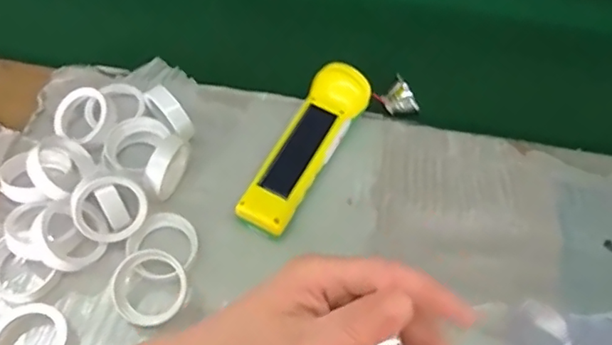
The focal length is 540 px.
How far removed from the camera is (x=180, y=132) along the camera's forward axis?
1.501 ft

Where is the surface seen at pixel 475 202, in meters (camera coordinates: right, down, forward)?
(0.145, 0.025, 0.464)

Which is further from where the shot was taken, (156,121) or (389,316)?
(156,121)

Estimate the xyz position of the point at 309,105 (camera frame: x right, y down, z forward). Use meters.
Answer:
(0.003, -0.058, 0.468)

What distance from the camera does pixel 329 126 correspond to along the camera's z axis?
45.9 cm

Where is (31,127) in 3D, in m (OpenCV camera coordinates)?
(-0.244, -0.040, 0.482)

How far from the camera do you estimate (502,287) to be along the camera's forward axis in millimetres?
423

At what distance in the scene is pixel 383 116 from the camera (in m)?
0.51

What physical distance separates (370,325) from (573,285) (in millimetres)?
262

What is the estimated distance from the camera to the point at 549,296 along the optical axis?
0.42 meters

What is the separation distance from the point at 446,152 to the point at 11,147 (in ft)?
1.26

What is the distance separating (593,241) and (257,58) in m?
0.43

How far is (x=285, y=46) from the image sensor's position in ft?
2.24

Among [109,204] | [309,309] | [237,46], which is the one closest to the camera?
[309,309]

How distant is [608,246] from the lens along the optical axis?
17.81 inches

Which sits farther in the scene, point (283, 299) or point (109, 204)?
point (109, 204)

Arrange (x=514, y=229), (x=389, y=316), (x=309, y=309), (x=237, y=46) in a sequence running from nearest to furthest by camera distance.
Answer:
(x=389, y=316)
(x=309, y=309)
(x=514, y=229)
(x=237, y=46)

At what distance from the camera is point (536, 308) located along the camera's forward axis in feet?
1.36

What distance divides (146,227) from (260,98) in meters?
0.16

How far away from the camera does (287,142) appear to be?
45.3 centimetres

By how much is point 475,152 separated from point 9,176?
1.303ft

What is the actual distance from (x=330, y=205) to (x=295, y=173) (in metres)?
0.04

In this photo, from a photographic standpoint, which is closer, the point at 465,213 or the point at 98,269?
the point at 98,269
